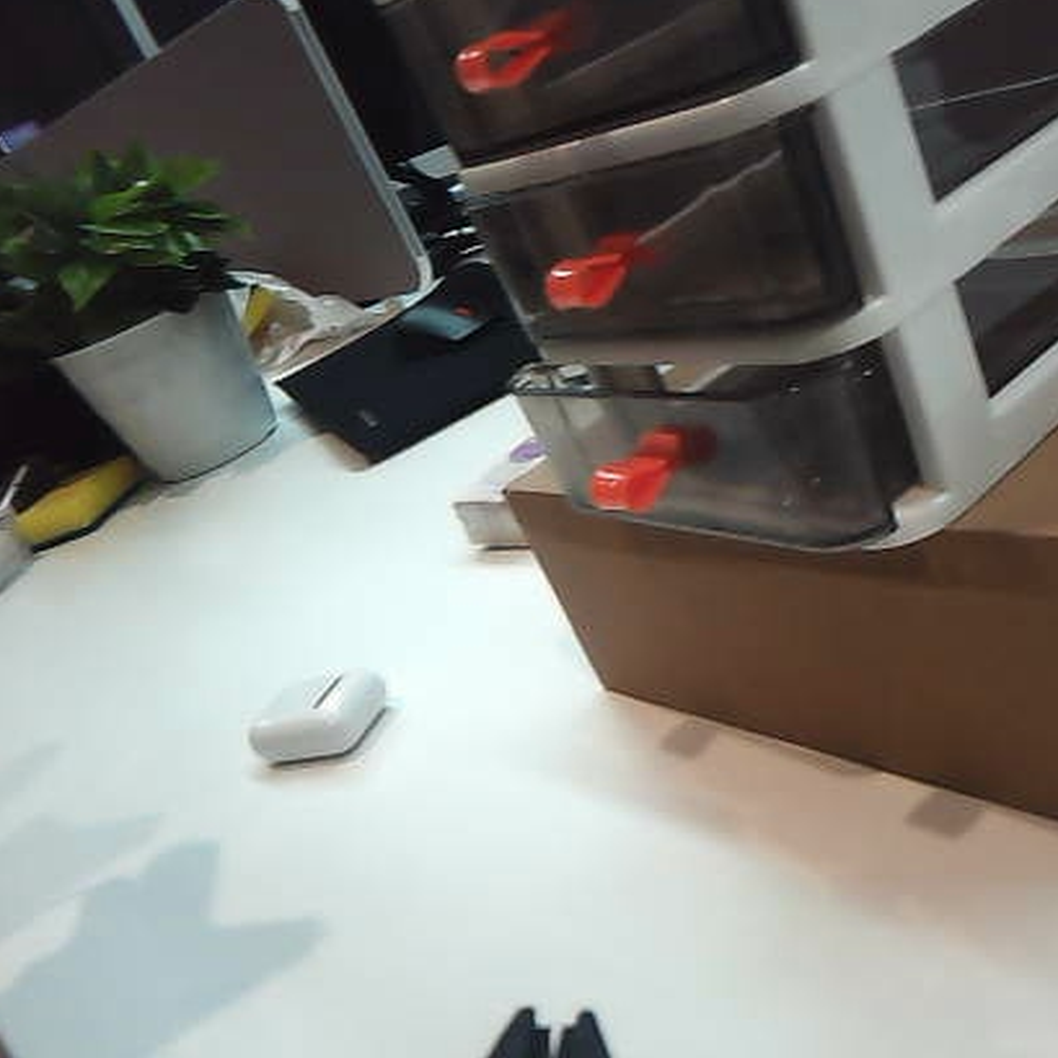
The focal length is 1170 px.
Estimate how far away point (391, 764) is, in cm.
47.2
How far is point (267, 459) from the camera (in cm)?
100.1
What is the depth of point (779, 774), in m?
0.370
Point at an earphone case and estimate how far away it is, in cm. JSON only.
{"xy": [322, 717], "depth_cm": 49.1}
